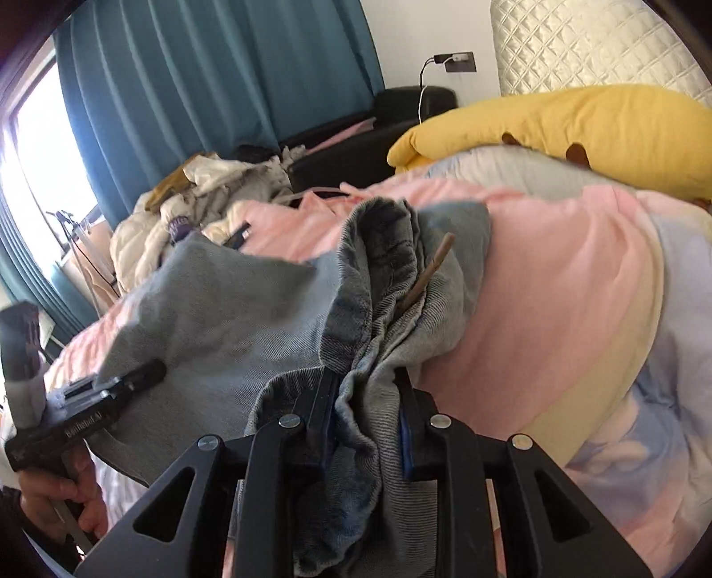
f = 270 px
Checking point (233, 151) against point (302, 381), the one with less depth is point (302, 381).
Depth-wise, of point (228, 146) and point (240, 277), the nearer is point (240, 277).
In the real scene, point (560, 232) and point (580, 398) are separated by 105 millimetres, point to point.
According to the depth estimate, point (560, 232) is 140 millimetres from the camera.
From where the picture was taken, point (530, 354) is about 128 millimetres away.
